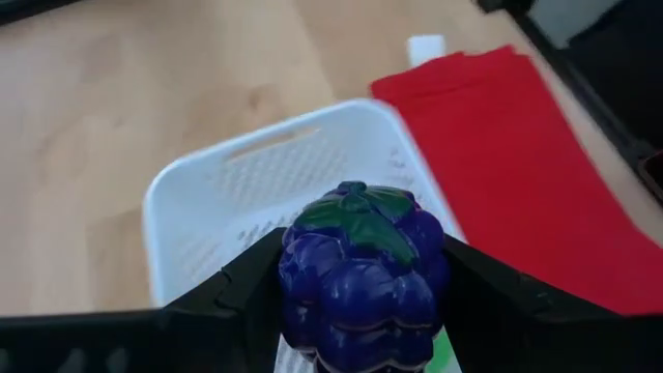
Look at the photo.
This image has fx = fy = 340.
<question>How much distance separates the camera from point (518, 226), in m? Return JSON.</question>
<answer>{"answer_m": 0.229}</answer>
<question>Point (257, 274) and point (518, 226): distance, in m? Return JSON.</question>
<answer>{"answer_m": 0.211}</answer>
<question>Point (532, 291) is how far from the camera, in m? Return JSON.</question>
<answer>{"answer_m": 0.066}</answer>
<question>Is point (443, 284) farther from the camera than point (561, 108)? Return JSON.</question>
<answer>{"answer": false}</answer>
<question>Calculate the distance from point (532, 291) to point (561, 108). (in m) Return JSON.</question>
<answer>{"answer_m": 0.262}</answer>
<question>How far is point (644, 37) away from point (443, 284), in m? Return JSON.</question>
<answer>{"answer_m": 0.355}</answer>
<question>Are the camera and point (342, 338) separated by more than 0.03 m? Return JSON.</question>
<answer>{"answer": true}</answer>
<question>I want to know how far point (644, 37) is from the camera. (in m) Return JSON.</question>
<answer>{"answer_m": 0.290}</answer>
